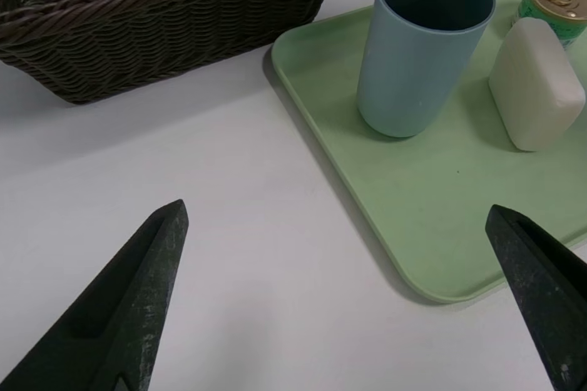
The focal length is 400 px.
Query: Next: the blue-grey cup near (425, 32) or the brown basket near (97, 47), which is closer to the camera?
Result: blue-grey cup
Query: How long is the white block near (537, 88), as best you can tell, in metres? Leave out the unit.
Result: 0.088
